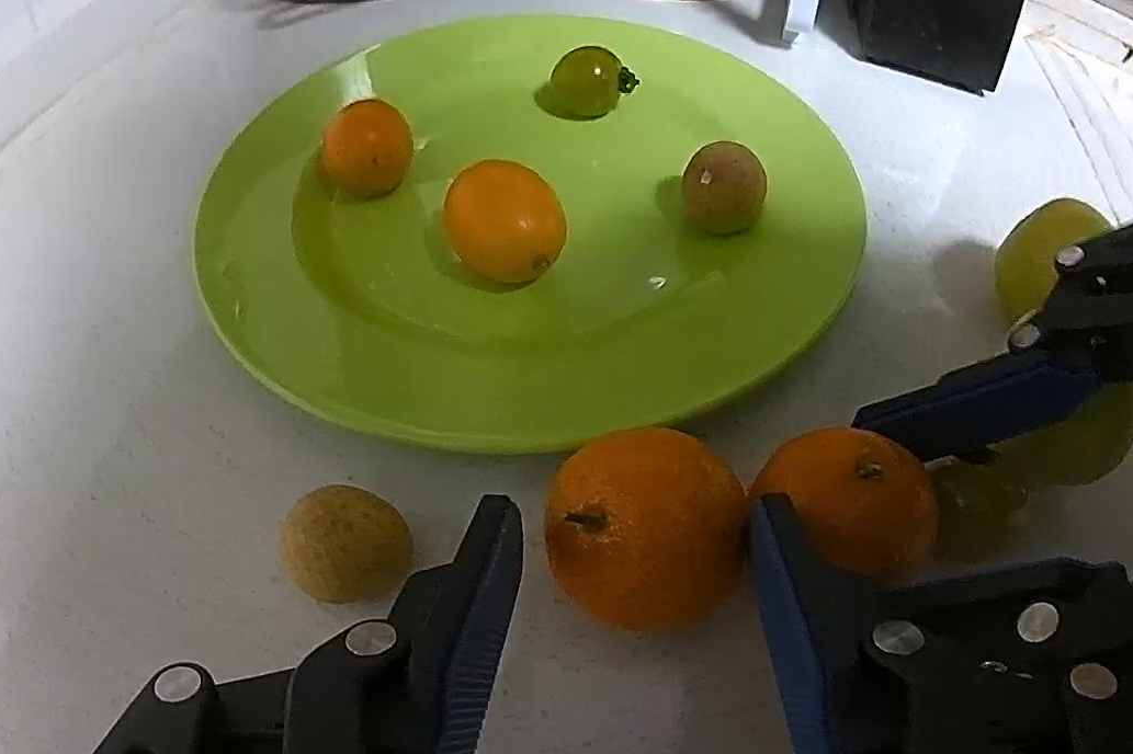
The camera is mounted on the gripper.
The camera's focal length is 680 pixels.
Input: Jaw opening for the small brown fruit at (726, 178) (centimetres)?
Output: Roughly 2.6 centimetres.
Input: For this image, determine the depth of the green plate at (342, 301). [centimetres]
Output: I'd say 17.7 centimetres.
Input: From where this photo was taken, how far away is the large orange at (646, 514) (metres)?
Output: Maybe 0.116 metres.
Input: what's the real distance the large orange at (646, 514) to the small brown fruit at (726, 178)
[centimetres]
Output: roughly 11.6 centimetres
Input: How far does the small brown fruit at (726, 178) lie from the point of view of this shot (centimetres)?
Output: It's roughly 19.7 centimetres from the lens.
